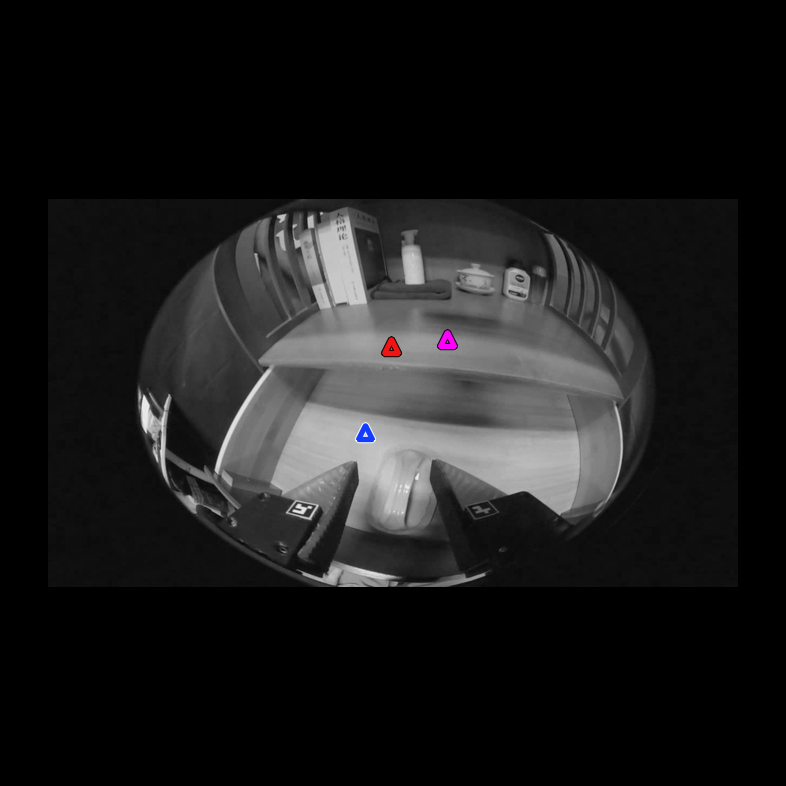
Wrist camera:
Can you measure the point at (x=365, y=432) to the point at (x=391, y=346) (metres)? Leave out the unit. 0.149
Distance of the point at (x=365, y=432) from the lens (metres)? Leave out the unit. 0.243
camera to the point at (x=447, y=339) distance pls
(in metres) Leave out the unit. 0.153
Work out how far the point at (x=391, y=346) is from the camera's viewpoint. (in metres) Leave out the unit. 0.153
